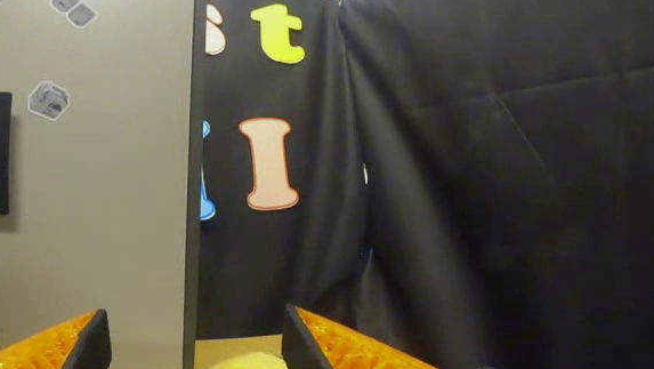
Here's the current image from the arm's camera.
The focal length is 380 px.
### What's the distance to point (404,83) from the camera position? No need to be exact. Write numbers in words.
thirty-nine inches

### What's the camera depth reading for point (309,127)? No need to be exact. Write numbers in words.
forty-five inches

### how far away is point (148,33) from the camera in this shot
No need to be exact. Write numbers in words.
twelve inches

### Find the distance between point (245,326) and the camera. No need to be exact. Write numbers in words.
forty-two inches

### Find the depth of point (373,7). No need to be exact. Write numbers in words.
forty-one inches

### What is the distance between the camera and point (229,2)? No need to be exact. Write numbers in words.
thirty-eight inches

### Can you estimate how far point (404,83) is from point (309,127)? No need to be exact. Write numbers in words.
thirteen inches

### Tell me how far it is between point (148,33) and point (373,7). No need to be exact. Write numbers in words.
thirty-seven inches

